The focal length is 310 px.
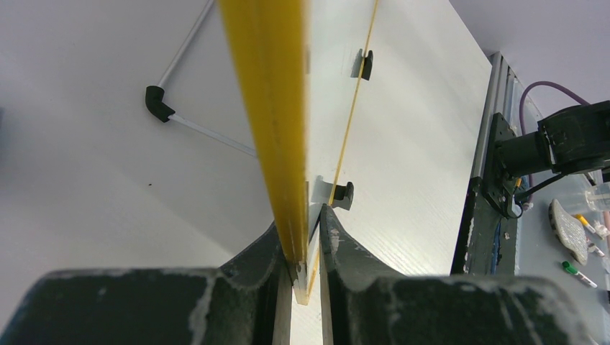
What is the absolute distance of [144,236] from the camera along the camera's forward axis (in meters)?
0.19

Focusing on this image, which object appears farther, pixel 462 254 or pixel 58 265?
pixel 462 254

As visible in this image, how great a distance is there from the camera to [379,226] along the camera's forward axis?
0.31m

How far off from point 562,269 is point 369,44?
0.53 metres

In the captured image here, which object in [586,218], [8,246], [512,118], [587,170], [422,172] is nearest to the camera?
[8,246]

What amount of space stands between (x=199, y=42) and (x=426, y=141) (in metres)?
0.29

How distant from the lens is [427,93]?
433mm

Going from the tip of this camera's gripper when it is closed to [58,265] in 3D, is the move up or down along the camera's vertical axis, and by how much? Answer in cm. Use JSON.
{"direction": "down", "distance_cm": 3.0}

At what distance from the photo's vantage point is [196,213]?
211 millimetres

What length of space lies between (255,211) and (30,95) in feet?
0.50

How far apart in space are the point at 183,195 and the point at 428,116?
1.103ft

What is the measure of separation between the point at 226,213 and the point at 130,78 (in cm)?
11.2

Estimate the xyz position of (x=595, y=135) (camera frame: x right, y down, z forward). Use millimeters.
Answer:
(362, -48, 391)

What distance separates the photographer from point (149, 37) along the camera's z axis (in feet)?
0.74

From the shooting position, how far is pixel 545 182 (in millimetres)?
505

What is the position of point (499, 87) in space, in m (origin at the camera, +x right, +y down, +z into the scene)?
(0.361, -0.164, 0.587)

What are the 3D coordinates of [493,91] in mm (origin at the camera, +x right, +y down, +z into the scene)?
(340, -151, 570)

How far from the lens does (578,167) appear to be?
0.41m

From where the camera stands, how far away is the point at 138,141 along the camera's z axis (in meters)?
0.20

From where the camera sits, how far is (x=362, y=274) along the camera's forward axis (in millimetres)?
72

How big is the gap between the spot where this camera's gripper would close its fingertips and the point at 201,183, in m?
0.10

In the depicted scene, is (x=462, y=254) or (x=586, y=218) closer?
(x=462, y=254)

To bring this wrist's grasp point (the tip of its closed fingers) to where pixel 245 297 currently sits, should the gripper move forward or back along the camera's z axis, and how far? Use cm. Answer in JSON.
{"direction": "back", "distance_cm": 10.7}

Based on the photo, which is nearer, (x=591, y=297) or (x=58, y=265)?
(x=58, y=265)

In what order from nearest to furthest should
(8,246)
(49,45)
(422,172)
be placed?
(8,246), (49,45), (422,172)

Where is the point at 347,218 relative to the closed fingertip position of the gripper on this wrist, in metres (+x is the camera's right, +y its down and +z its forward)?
(0.036, 0.022, 0.129)

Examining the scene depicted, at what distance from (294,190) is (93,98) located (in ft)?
0.63
